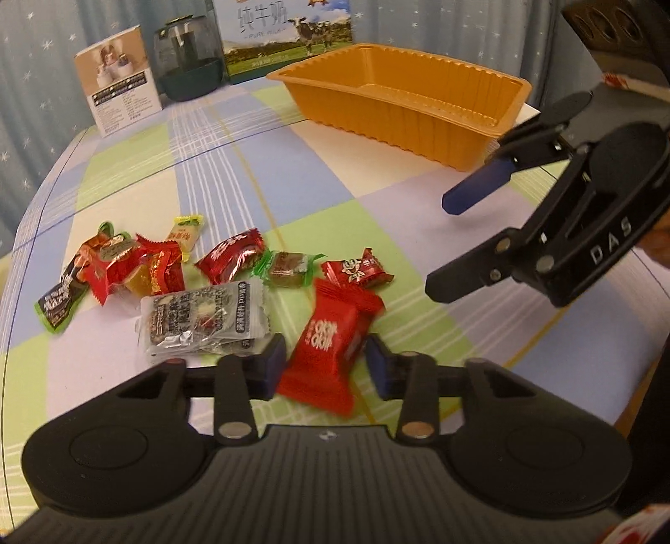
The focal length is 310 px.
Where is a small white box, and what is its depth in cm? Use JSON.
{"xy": [119, 79], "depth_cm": 39.6}
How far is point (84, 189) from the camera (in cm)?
32.6
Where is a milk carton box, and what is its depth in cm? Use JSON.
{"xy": [289, 37], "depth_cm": 49.4}
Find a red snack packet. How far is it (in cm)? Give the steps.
Position in the image: (330, 351)
Endpoints: (312, 407), (354, 284)
Span in the image = sqrt((354 - 312)^2 + (407 - 284)^2) = 130 px
Actual span ≈ 6.5 cm
Distance from the camera = focal length * actual span / span in the image = 310 * 6.5 / 130 = 15.5 cm
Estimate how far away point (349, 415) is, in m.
0.147
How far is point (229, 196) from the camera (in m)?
0.274
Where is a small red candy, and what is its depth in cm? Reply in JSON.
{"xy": [358, 272], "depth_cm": 18.8}
